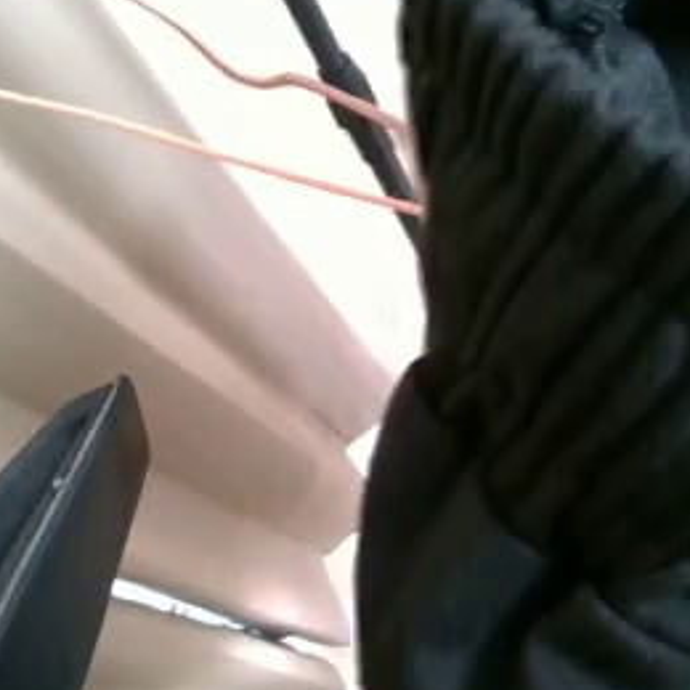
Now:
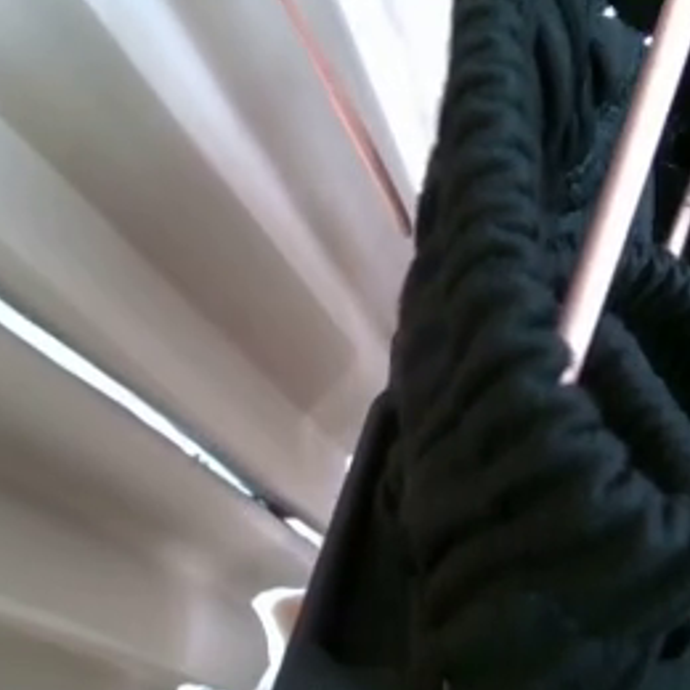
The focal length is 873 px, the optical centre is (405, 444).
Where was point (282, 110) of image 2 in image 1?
[177, 247]
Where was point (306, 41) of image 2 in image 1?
[185, 177]
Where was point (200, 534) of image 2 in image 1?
[190, 682]
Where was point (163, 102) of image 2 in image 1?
[58, 279]
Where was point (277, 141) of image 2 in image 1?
[179, 278]
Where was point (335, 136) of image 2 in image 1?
[236, 257]
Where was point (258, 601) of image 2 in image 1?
out of view
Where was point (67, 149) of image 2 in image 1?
out of view
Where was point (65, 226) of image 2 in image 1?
out of view
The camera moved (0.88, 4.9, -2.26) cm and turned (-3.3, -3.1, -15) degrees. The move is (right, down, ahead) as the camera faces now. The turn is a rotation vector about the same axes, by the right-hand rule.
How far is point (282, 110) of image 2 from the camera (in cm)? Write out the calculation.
Match in image 1: (177, 247)
Lens distortion: small
Without the rotation = (177, 247) rotated by (3.3, 3.1, 15) degrees = (288, 150)
Parallax in y = 150 - 110 = 40 px
Pixels from centre = 150 - 444 = -294 px
Depth = (focal length × move down - pixels from centre × move ahead) / parallax = (873 × 4.9 - (-294) × (-2.26)) / 40 = (4277.7 - 664.44) / 40 = 3613.26 / 40 = 90.3 cm
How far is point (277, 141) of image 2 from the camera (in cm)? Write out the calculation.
Match in image 1: (179, 278)
Lens distortion: small
Without the rotation = (179, 278) rotated by (3.3, 3.1, 15) degrees = (282, 181)
Parallax in y = 181 - 141 = 40 px
Pixels from centre = 181 - 444 = -263 px
Depth = (focal length × move down - pixels from centre × move ahead) / parallax = (873 × 4.9 - (-263) × (-2.26)) / 40 = (4277.7 - 594.38) / 40 = 3683.32 / 40 = 92.1 cm
